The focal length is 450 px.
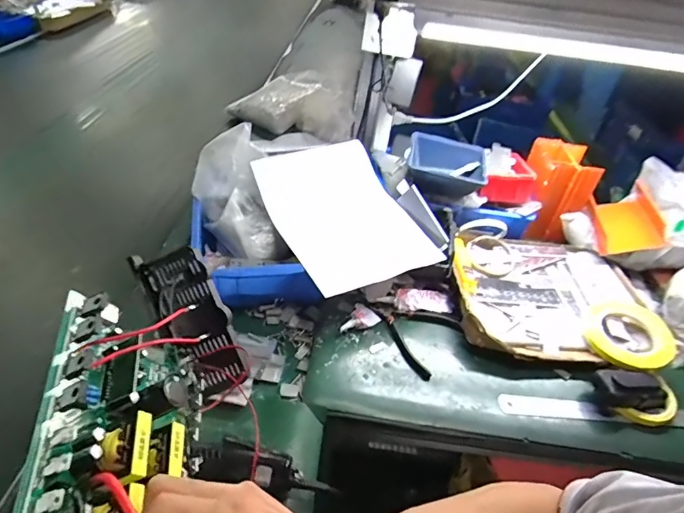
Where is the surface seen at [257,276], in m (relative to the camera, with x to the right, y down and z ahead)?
(-0.119, 0.028, 0.637)

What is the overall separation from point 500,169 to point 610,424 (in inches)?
19.25

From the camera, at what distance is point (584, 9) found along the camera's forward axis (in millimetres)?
575

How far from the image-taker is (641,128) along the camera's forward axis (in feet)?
7.660

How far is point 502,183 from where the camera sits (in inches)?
31.46

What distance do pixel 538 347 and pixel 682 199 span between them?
40.2 cm

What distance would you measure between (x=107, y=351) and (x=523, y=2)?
628 millimetres

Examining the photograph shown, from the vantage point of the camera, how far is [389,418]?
577mm

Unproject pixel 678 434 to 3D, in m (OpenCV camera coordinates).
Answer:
(0.431, 0.228, 0.582)

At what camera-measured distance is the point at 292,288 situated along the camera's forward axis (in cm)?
64.7

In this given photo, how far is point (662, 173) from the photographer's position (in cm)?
81.4

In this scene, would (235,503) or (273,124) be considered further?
(273,124)

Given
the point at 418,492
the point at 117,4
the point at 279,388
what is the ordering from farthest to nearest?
the point at 117,4 > the point at 418,492 > the point at 279,388

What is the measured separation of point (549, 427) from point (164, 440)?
18.45 inches

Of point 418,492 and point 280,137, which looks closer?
point 280,137

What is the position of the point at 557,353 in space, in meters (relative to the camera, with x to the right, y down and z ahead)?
(0.306, 0.139, 0.647)

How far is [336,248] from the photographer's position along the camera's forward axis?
0.833m

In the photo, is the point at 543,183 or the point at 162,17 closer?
the point at 543,183

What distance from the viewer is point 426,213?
73.4 cm

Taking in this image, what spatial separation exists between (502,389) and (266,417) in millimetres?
317

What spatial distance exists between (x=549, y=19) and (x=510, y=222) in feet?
1.053

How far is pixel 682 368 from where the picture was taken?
67.4 cm

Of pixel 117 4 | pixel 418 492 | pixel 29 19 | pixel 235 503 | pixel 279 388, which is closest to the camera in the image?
pixel 235 503
